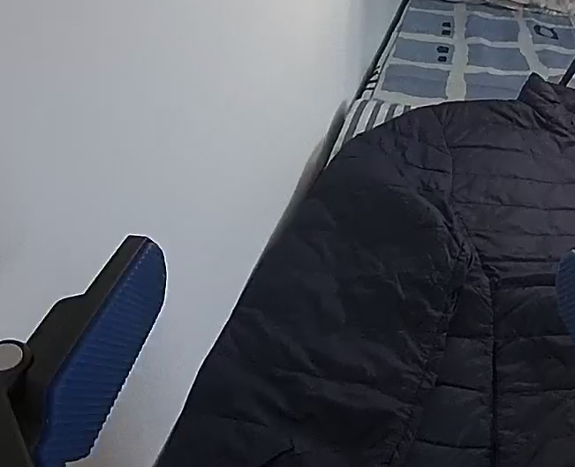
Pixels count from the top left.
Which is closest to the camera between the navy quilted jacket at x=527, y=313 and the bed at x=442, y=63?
the navy quilted jacket

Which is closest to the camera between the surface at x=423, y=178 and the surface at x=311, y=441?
the surface at x=311, y=441

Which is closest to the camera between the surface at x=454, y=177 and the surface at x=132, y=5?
the surface at x=132, y=5

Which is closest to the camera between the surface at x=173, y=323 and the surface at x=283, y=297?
the surface at x=173, y=323

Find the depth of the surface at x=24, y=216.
around 22.1 cm

